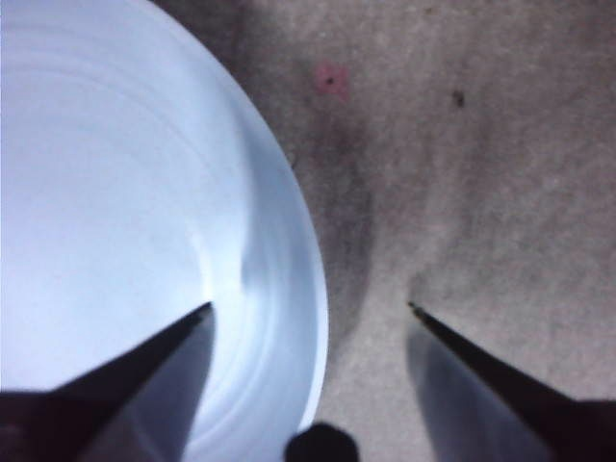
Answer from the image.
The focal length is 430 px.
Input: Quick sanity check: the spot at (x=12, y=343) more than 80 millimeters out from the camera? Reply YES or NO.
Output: YES
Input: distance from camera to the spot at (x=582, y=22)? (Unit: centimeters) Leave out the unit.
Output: 11.7
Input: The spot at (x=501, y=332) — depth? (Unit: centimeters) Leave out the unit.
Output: 14.2
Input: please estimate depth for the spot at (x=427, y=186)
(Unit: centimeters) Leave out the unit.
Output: 13.4
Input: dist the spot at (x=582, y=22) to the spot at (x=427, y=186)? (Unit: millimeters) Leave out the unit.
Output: 59
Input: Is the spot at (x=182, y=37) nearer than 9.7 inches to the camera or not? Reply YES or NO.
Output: YES
